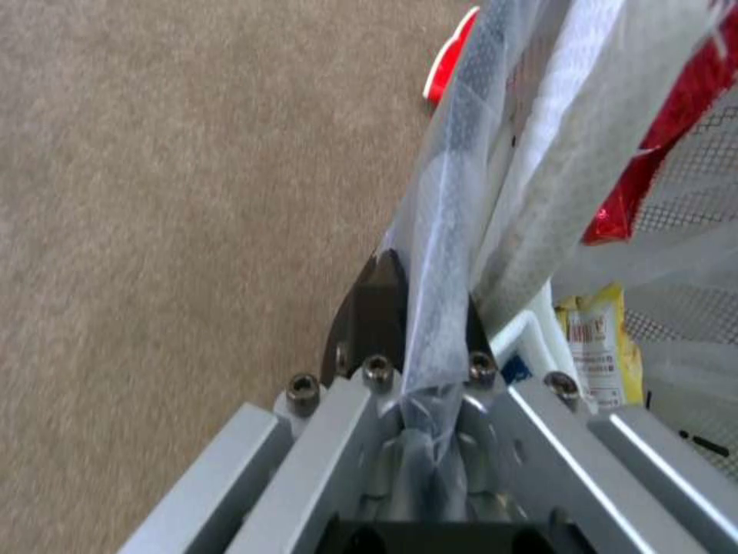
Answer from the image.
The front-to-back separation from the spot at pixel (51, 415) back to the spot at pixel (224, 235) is 82 mm.
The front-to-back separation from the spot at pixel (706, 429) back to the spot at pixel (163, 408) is 111 mm.
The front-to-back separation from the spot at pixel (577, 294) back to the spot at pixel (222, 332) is 125 mm.
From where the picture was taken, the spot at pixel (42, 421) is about 286 mm away.
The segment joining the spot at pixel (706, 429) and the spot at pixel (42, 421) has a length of 440 mm.
